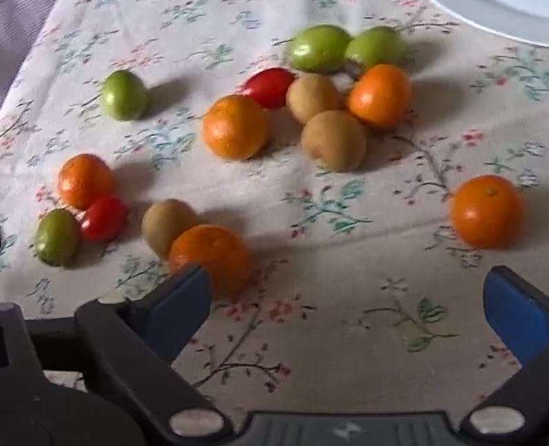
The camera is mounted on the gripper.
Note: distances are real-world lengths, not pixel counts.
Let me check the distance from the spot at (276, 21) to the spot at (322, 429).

About 0.295 m apart.

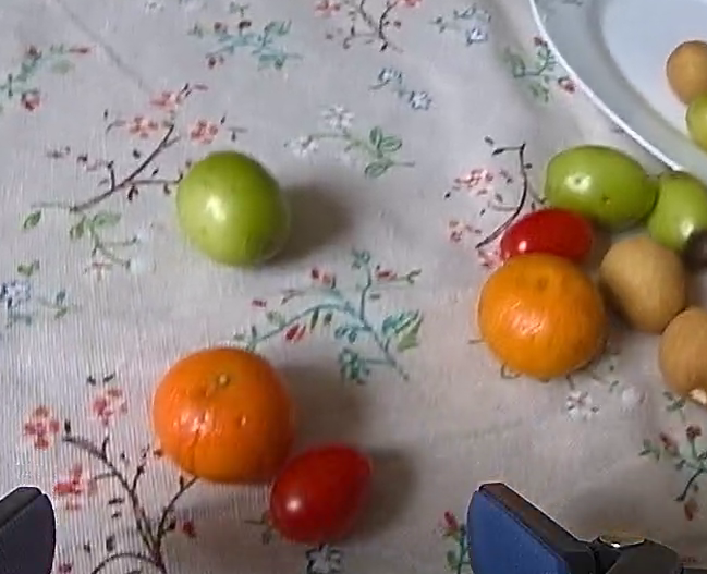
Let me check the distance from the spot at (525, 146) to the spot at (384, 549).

About 0.153 m apart.

